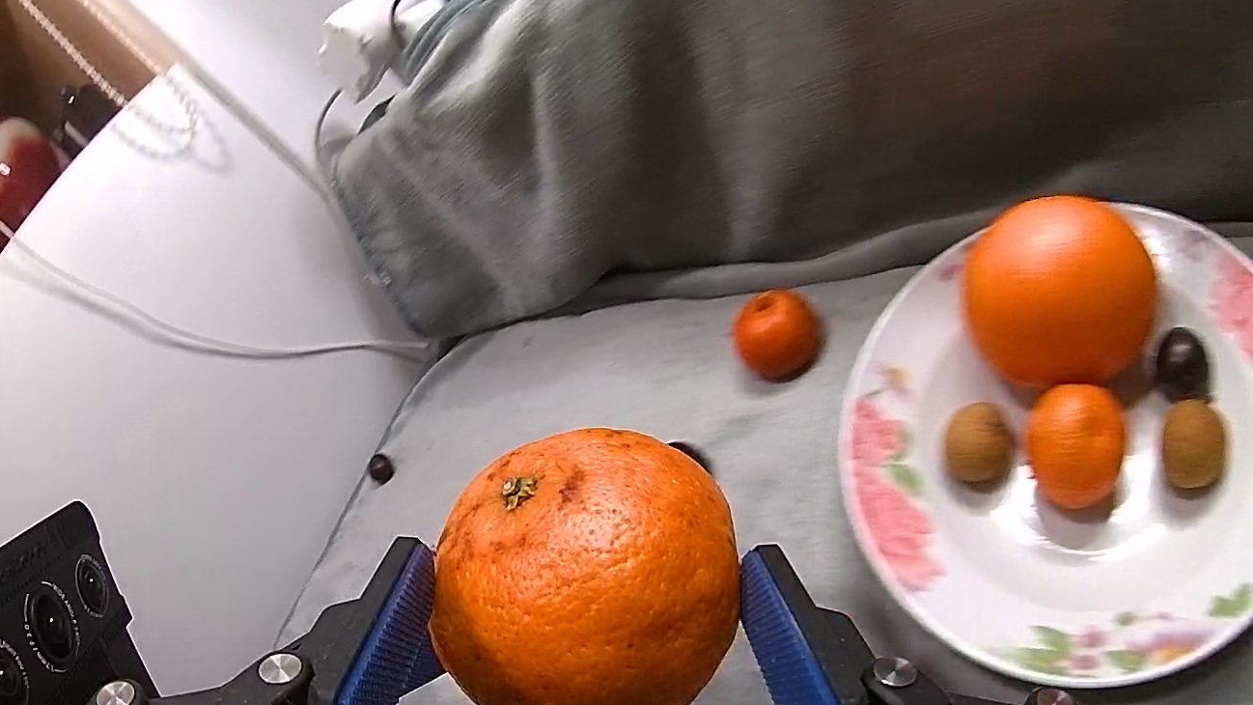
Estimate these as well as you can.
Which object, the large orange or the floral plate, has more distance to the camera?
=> The floral plate, it's more distant.
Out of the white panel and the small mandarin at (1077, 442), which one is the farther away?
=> The white panel is the farther one.
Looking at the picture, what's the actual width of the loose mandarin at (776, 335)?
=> It measures about 0.041 meters.
